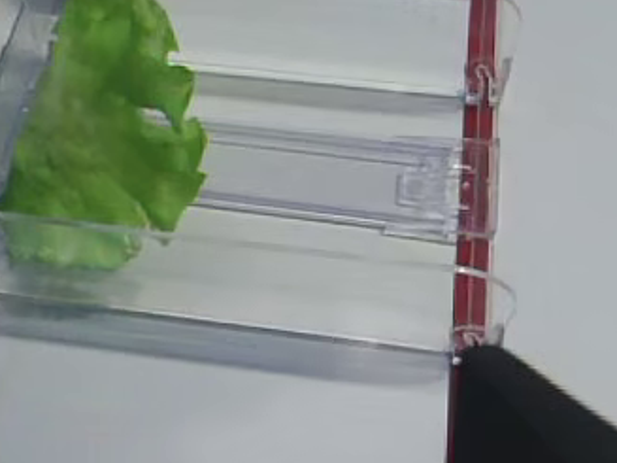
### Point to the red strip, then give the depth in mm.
(480, 61), 361 mm

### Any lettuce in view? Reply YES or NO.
YES

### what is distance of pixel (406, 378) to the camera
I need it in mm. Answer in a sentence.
Pixel (406, 378) is at a depth of 297 mm.

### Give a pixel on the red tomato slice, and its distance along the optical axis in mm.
I don't see any red tomato slice in this image.

